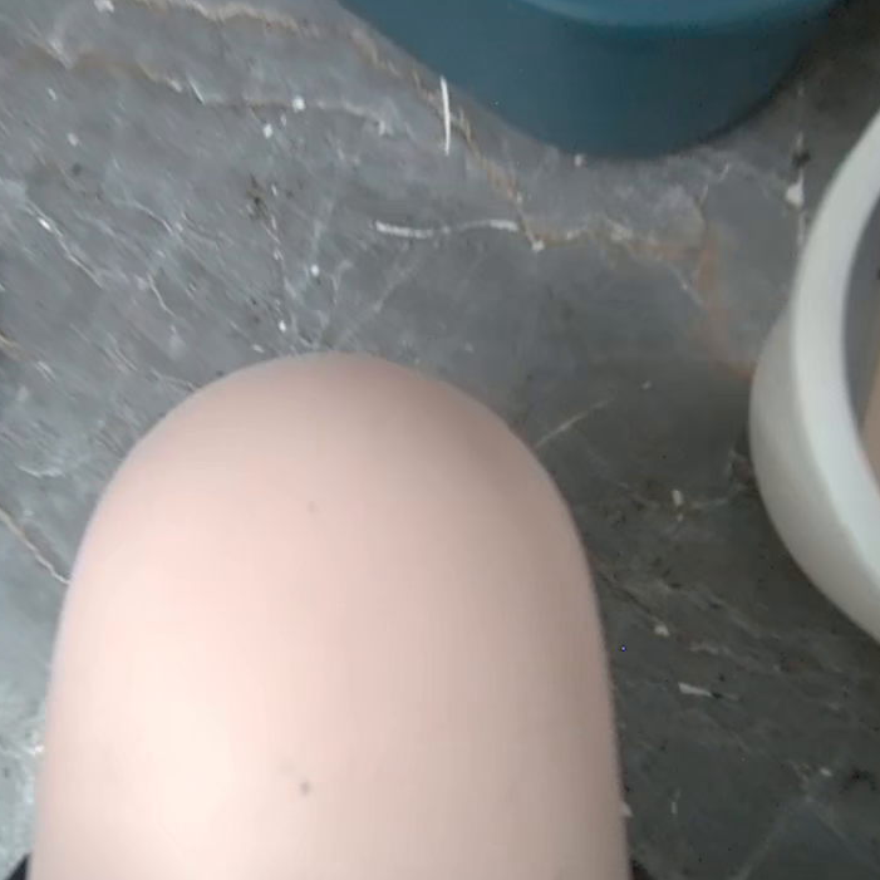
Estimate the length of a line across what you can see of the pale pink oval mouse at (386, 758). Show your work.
Physical size ≈ 5.3 cm
Edge pixels: (43, 758), (617, 758)
Apparent size = 617 - 43 = 574 px
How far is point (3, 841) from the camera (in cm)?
18.5
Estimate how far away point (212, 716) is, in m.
0.071
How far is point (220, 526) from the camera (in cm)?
7.8
